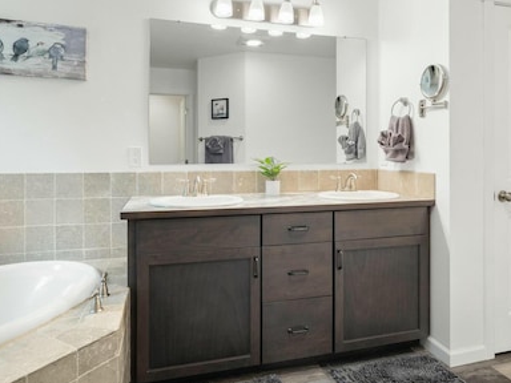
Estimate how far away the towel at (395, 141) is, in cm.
242.4
